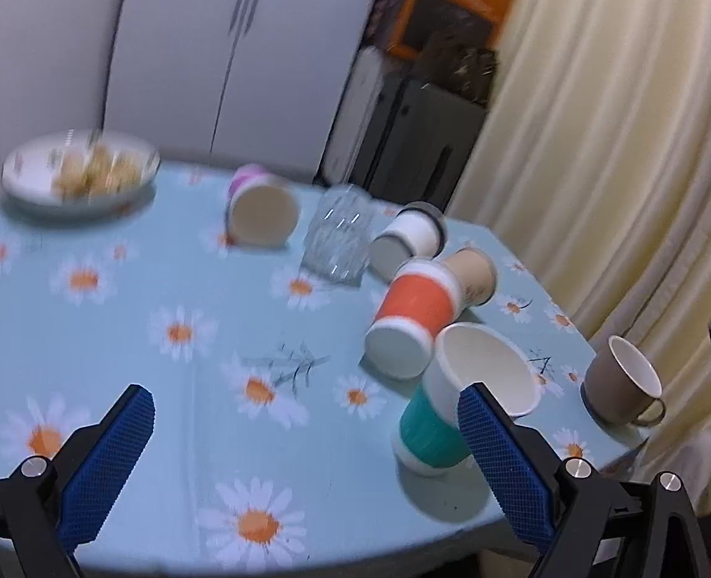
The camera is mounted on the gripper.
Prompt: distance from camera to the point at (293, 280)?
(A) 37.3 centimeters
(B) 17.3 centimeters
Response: (A)

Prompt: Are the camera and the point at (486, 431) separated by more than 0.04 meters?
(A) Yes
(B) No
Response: (A)

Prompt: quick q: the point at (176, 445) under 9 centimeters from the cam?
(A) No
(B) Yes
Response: (A)

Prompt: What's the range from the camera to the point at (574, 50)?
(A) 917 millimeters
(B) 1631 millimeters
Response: (A)

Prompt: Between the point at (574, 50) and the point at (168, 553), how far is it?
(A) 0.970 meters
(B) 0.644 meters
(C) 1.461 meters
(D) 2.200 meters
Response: (C)

